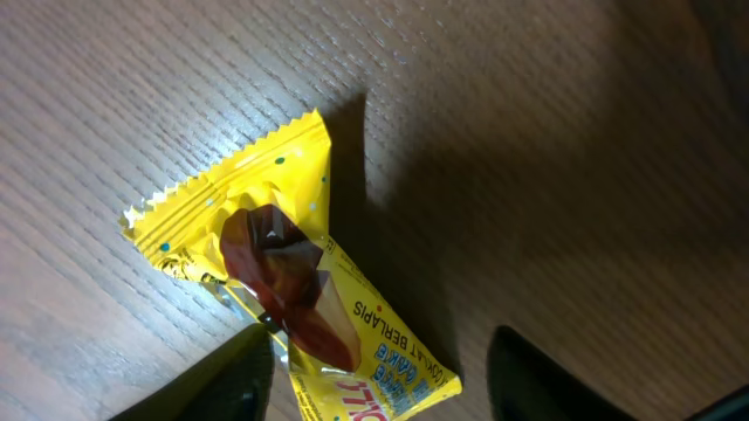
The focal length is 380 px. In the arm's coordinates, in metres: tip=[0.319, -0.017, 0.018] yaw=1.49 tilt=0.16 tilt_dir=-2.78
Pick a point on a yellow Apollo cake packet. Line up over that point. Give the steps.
Yellow Apollo cake packet: pixel (229, 232)
Where the gripper would land: (375, 327)
Offset right in the image: about -0.035 m
Offset up in the image: about 0.028 m
Image right, in the arm's axes = (cos(yaw), sin(yaw)) = (cos(1.49), sin(1.49)) = (0.081, 0.997)
Image up, in the arm's axes = (-sin(yaw), cos(yaw)) = (-0.997, 0.081)
Move = offset right * image right + offset up * image up = -0.035 * (0.081, 0.997) + 0.028 * (-0.997, 0.081) = (-0.031, -0.033) m
Goal = tip + move = (0.319, -0.017) + (-0.031, -0.033) = (0.288, -0.050) m
Distance to move = sqrt((-0.031)^2 + (-0.033)^2) = 0.045 m
Lined up before moving (within 0.02 m)? 0.045 >= 0.02, so no
